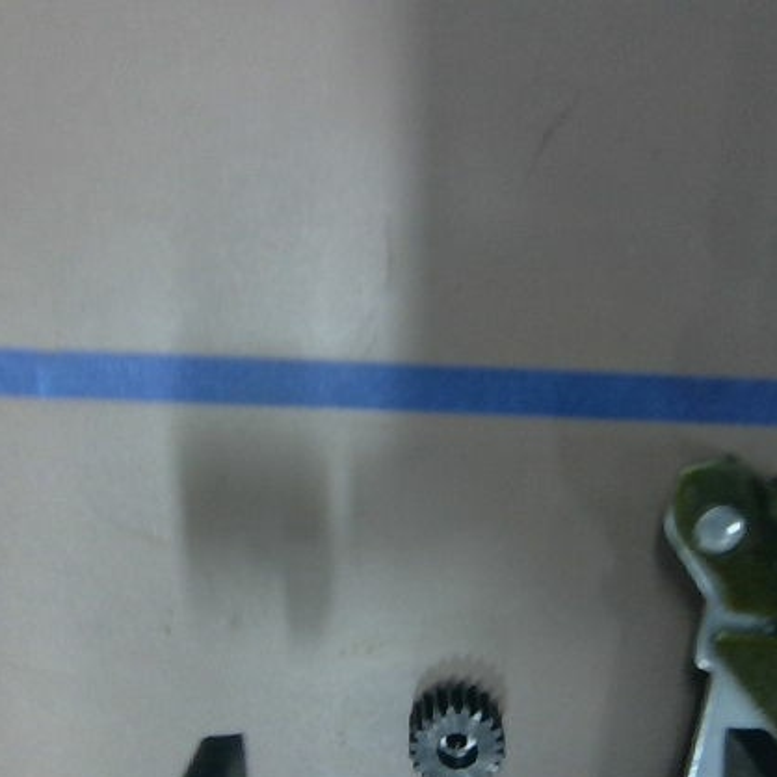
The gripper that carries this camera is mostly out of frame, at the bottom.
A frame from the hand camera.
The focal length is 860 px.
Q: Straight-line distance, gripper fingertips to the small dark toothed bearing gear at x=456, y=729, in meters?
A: 0.05
